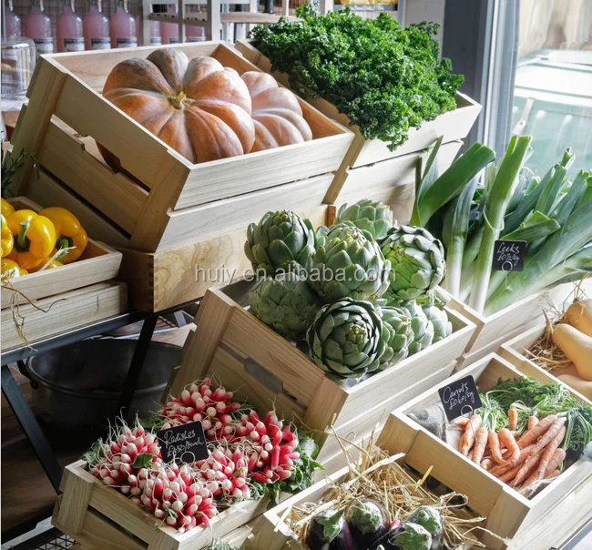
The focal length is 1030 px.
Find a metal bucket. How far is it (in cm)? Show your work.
Pixel: (96, 381)
Edges: (33, 394), (178, 363)
Apparent span = √((178 − 33)² + (394 − 363)²) = 148 px
Actual span ≈ 28.9 cm
Depth = focal length × actual span / apparent span = 1030 × 28.9 / 148 = 201.1 cm
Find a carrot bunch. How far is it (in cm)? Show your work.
Pixel: (515, 449)
Edges: (459, 442), (565, 455)
Apparent span = √((565 − 459)² + (455 − 442)²) = 107 px
Actual span ≈ 17.5 cm
Depth = focal length × actual span / apparent span = 1030 × 17.5 / 107 = 168.5 cm
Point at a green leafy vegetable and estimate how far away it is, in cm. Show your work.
Pixel: (364, 69)
Edges: (253, 31), (455, 102)
Apparent span = √((455 − 253)² + (102 − 31)²) = 214 px
Actual span ≈ 41.9 cm
Depth = focal length × actual span / apparent span = 1030 × 41.9 / 214 = 201.7 cm
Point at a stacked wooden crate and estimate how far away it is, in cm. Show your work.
Pixel: (159, 178)
Edges: (15, 129), (315, 222)
Apparent span = √((315 − 15)² + (222 − 129)²) = 314 px
Actual span ≈ 54.4 cm
Depth = focal length × actual span / apparent span = 1030 × 54.4 / 314 = 178.4 cm
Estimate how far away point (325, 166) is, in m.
1.920
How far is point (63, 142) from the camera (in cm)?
181.7
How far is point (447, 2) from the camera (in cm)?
257.4
